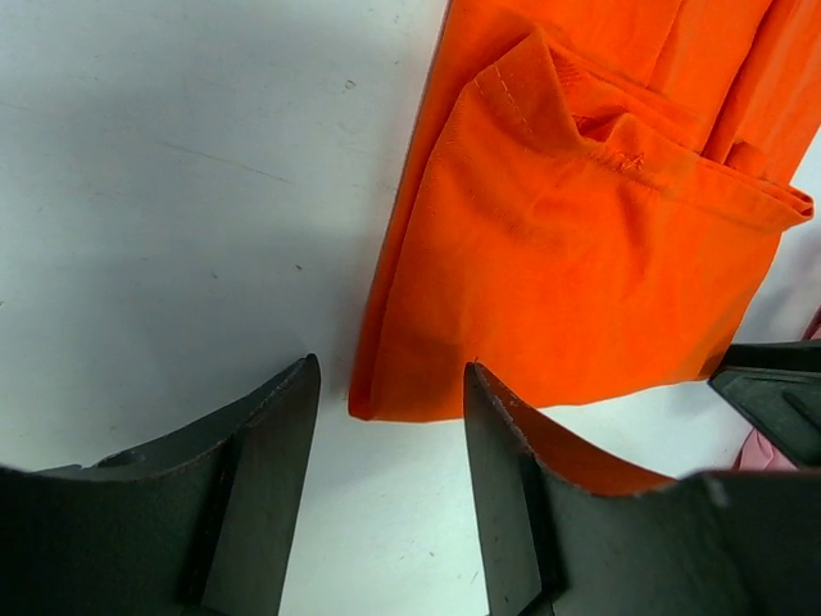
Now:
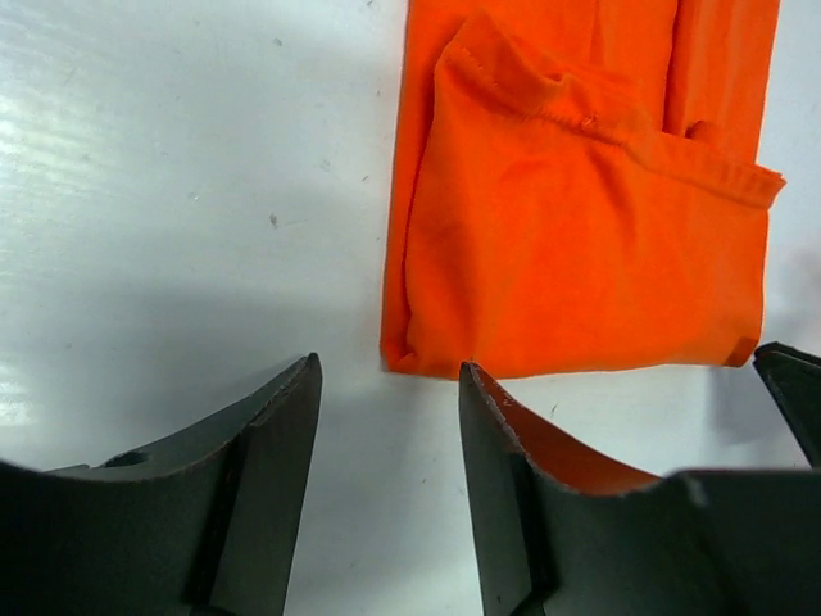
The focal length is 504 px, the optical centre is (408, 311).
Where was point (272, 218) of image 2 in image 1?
hidden
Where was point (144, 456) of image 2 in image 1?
on the gripper
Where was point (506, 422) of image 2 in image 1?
on the gripper
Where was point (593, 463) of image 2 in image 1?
on the gripper
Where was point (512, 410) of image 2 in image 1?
on the gripper
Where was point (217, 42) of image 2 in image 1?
[235, 288]
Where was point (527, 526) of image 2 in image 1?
on the gripper
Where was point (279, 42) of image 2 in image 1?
[299, 267]
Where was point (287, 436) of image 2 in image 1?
on the gripper
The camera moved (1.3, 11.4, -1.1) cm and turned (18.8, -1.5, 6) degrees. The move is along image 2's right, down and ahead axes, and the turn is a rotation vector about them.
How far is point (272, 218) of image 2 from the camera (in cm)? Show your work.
Same point in image 1: hidden, so can't triangulate
Depth by eye ≈ 14.8 cm
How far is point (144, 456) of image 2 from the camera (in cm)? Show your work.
Same point in image 1: it moves with the camera, so can't triangulate
Depth by eye ≈ 7.6 cm
